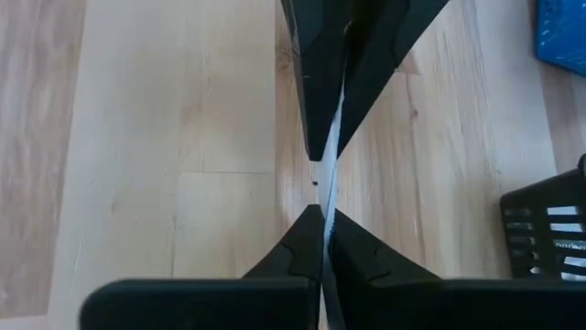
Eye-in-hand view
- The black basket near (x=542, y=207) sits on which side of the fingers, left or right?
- Looks like right.
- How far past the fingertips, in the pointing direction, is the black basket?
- 19 mm from the fingertips.
